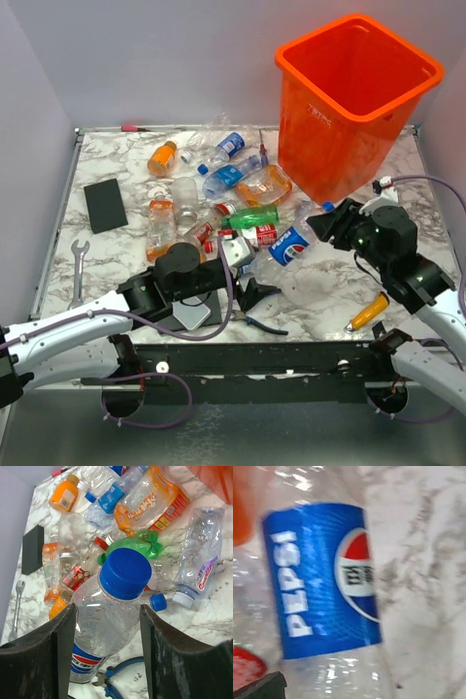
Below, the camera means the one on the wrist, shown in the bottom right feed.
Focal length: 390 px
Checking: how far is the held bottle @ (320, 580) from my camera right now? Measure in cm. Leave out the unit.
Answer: 20.4
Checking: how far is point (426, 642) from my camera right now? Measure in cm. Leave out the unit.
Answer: 40.5
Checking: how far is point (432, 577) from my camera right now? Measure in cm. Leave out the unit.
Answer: 46.0
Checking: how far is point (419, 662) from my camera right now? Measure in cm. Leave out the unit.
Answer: 39.1
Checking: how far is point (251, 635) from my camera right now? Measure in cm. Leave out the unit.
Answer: 43.4
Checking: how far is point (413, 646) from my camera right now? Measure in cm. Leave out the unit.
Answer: 40.4
